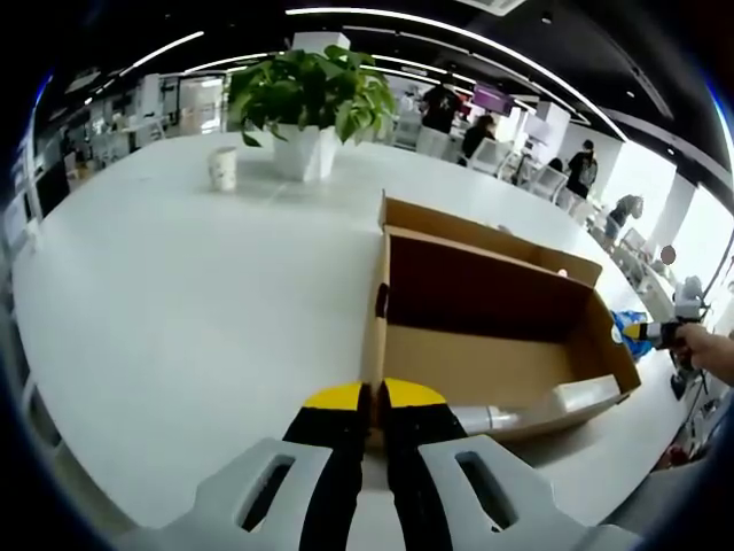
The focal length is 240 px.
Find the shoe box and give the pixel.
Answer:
[494,332]

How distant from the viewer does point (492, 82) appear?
424.8cm

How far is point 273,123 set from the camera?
0.361m

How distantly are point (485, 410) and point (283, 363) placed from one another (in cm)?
17.5

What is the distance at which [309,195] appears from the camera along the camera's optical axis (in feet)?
1.435

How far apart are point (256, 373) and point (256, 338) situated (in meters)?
0.037

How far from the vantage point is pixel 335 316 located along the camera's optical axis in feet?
0.794

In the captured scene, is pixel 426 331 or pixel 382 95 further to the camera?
pixel 382 95

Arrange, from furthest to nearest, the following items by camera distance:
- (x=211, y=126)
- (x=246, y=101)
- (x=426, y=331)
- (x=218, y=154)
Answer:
(x=211, y=126)
(x=218, y=154)
(x=246, y=101)
(x=426, y=331)

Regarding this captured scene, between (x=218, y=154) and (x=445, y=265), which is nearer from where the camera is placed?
(x=445, y=265)

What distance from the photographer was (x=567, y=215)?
0.914 meters

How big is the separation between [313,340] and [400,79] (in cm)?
666.8

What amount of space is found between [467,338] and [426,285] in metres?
0.077

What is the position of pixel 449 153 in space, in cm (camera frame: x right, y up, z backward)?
(88.8, 145.5, -256.5)

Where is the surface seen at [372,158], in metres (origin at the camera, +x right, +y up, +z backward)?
(-0.010, 0.373, -0.723)

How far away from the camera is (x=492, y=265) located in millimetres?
206

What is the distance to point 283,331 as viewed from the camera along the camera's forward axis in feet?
0.707

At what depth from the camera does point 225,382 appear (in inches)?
6.37
